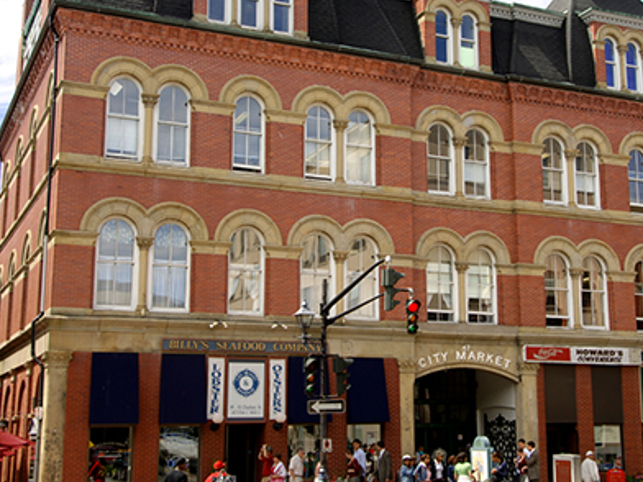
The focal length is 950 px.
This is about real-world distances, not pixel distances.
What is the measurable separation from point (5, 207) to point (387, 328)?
53.6 ft

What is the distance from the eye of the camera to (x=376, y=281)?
2826 cm

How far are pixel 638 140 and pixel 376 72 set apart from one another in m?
10.1

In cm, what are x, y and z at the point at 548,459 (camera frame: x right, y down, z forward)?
(709, 685, 2935)

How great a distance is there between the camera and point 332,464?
26461mm

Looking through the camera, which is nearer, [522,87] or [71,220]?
[71,220]

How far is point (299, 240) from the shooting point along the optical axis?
27.2 m

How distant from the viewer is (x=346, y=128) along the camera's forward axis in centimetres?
2852

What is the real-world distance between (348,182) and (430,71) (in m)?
4.78

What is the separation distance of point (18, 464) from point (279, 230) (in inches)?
395

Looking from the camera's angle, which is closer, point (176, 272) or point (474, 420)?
point (176, 272)

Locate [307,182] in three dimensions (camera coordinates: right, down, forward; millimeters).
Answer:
(-392, -1671, 27488)

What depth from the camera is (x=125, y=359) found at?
24675 mm

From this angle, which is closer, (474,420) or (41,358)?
(41,358)

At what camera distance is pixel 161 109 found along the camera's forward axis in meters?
26.7

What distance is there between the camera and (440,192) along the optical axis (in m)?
29.8

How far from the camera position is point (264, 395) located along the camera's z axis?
84.7ft

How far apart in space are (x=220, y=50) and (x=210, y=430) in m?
10.5

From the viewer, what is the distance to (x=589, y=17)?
3267 centimetres

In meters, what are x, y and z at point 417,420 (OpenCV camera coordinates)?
(3.11, 5.83, 30.79)

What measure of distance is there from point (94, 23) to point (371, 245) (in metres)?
9.79
